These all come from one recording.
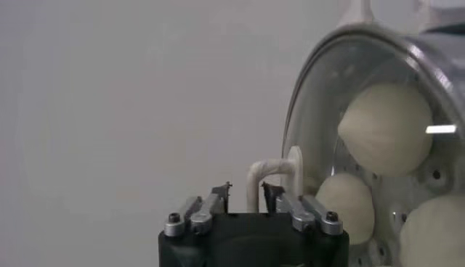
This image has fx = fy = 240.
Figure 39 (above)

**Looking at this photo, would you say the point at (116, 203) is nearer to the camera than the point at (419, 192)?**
No.

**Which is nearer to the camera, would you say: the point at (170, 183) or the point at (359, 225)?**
The point at (359, 225), it seems.

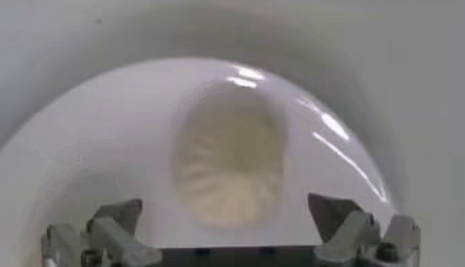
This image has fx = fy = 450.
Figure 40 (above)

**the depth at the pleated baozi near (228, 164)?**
The camera is 29.8 centimeters from the pleated baozi near (228, 164).

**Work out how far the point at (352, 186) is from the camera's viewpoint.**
Its depth is about 33.7 centimeters.

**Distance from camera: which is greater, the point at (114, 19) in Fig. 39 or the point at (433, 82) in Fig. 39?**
The point at (114, 19) in Fig. 39 is more distant.

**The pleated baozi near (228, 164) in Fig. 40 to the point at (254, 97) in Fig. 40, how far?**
Just about 5.6 centimeters.

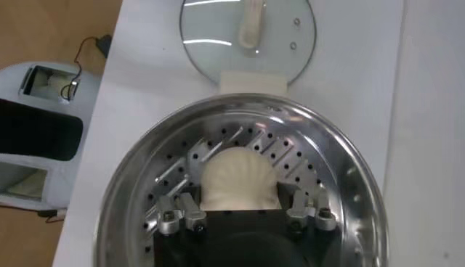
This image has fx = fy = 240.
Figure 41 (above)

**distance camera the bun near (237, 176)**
Approximately 23.2 centimeters.

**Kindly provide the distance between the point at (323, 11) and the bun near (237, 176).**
roughly 47.2 centimeters

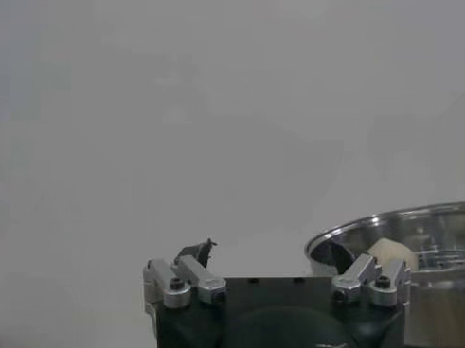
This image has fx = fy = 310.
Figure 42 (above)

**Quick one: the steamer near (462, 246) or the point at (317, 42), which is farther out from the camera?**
The point at (317, 42), it's more distant.

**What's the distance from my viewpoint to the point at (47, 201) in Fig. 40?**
30.2 centimeters from the camera.

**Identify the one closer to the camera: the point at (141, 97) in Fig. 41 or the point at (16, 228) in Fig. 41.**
The point at (141, 97) in Fig. 41 sits closer.

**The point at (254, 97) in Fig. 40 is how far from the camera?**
I'd say 32.4 centimeters.

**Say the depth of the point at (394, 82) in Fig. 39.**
About 20.9 centimeters from the camera.

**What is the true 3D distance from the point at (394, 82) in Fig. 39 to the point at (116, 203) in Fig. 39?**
Best guess: 50.4 centimeters.

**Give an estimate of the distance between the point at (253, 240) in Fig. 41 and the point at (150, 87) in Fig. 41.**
Straight line: 40.3 centimeters.

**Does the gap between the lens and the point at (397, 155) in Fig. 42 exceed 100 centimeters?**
No.

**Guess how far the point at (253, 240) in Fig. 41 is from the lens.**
It's roughly 13.1 centimeters from the lens.

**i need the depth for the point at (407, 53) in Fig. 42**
It's about 66.8 centimeters away.

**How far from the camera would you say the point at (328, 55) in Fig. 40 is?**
Close to 35.9 centimeters.

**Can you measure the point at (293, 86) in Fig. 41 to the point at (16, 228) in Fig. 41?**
Approximately 131.2 centimeters.

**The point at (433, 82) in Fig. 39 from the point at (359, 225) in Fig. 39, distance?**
Straight line: 18.5 centimeters.

